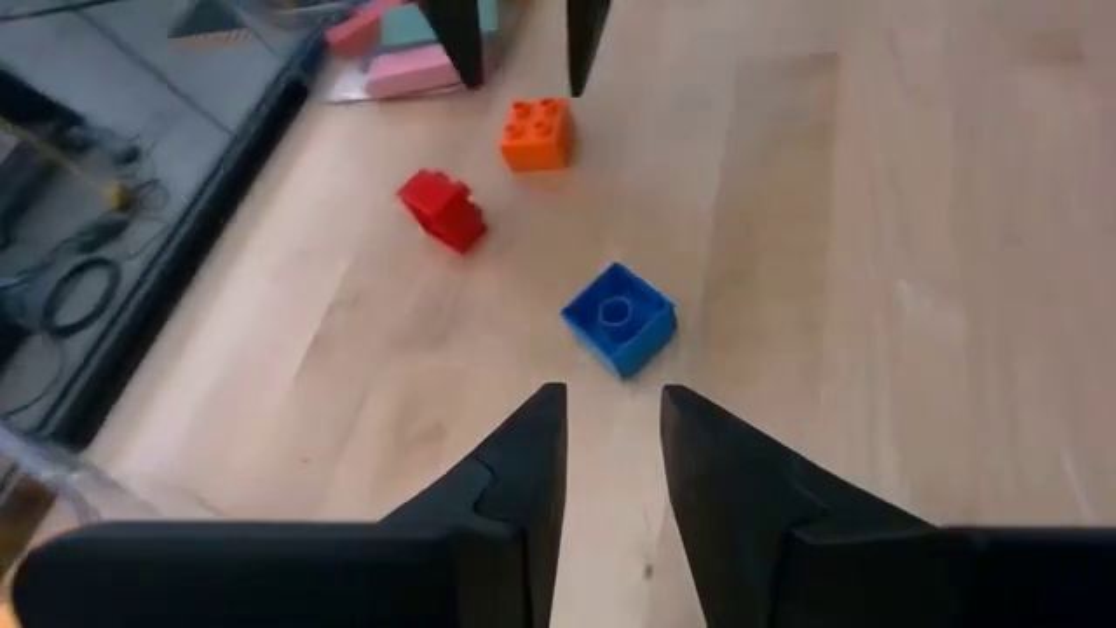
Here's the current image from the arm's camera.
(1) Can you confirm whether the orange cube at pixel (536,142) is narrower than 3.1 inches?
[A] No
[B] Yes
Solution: B
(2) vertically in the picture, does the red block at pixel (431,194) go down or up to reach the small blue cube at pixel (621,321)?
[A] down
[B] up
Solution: A
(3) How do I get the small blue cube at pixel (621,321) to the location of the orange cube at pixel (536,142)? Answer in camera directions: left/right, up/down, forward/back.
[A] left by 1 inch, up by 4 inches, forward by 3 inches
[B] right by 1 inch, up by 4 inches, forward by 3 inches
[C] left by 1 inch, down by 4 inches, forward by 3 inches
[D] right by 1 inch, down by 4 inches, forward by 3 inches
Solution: A
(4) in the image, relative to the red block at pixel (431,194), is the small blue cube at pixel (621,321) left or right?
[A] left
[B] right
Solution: B
